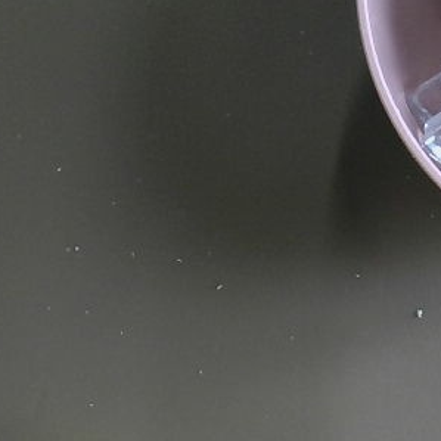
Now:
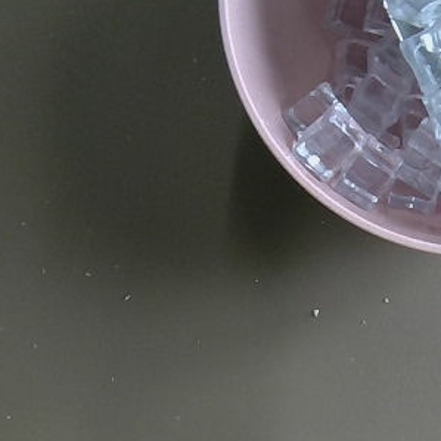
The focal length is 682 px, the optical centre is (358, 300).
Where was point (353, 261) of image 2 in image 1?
out of view
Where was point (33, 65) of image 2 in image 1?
[128, 32]
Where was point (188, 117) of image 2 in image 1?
[291, 94]
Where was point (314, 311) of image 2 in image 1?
[418, 312]
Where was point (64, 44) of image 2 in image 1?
[162, 10]
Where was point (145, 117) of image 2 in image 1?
[245, 92]
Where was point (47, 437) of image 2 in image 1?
[131, 428]
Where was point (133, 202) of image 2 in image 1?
[229, 185]
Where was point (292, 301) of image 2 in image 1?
[394, 300]
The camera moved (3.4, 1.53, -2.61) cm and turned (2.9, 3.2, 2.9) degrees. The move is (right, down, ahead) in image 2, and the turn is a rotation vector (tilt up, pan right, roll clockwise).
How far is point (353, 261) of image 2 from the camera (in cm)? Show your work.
Same point in image 1: out of view, so can't triangulate
Depth by eye ~ 35.8 cm
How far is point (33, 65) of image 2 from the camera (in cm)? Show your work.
Same point in image 1: (128, 32)
Lens distortion: small
Corrected for the turn = (128, 32) rotated by (-2.9, -3.2, -2.9) degrees = (77, 79)
Shift in x = 77 - 33 = 44 px
Pixels from centre = 77 - 358 = -281 px
Depth = (focal length * move right - pixels from centre * move ahead) / shift = (682 * 3.4 - (-281) * (-2.61)) / 44 = (2318.8 - 733.41) / 44 = 1585.39 / 44 = 36.0 cm
